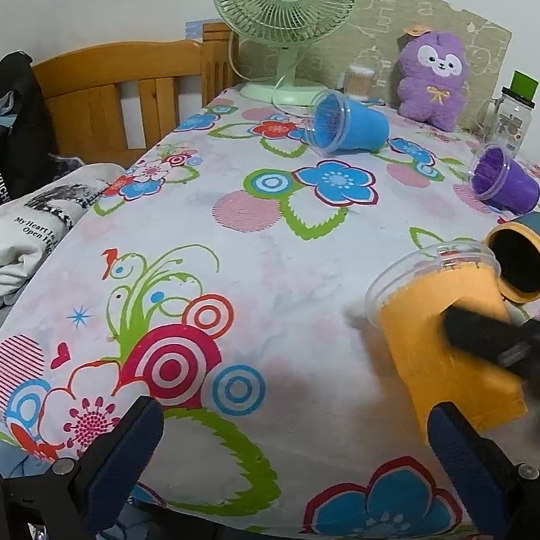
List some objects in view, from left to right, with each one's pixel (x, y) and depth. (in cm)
- wooden chair: [81, 94], 53.1 cm
- blue cup: [337, 122], 32.2 cm
- cotton swab container: [358, 81], 50.5 cm
- purple plush toy: [435, 68], 42.2 cm
- purple cup: [497, 180], 27.6 cm
- clear bottle: [505, 121], 42.4 cm

